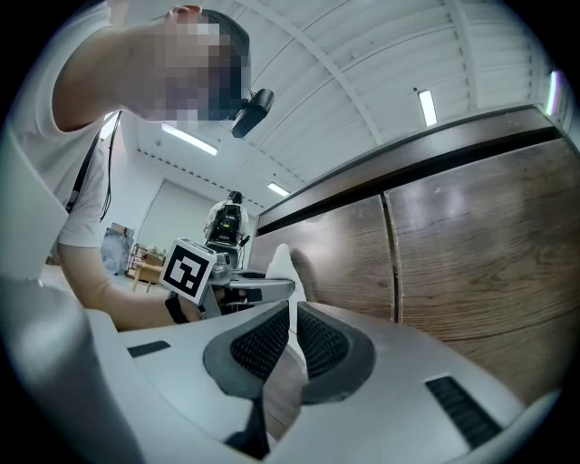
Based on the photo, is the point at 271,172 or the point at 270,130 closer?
the point at 270,130

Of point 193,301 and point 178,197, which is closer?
point 193,301

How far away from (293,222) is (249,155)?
2.954 metres

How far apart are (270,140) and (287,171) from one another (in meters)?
0.847

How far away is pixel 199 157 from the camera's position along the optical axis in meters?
2.616

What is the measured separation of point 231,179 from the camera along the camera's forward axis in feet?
11.127

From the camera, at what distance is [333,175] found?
10.68 inches

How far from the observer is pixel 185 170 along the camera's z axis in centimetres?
298.2

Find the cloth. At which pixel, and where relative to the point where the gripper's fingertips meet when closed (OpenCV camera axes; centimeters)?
(283, 267), offset (-1.3, 0.7, 11.8)

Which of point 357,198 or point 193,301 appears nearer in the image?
point 193,301

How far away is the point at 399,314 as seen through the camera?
4.89 inches

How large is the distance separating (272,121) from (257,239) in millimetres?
2430

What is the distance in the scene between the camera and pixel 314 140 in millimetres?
2226

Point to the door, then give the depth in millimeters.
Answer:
(344,250), 206 millimeters

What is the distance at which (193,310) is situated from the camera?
151 millimetres

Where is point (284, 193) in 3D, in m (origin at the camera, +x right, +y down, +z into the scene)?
(-0.263, -0.932, 3.210)

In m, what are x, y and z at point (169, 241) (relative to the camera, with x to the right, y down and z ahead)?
(-3.279, 0.240, 2.819)

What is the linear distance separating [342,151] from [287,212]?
2717mm

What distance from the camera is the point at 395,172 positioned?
0.175 metres
